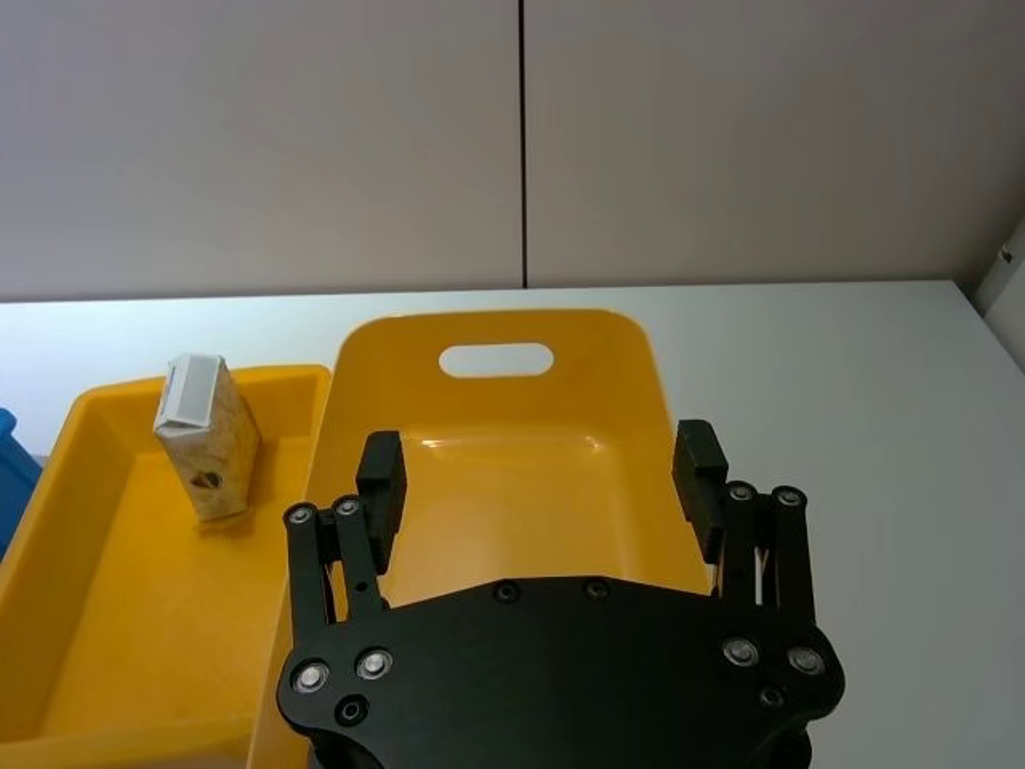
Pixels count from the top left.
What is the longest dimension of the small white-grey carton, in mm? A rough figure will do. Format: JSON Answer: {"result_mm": 117}
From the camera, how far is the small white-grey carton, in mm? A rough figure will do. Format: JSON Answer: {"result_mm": 409}
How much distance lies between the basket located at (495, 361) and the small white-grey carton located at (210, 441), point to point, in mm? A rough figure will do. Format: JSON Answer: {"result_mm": 253}
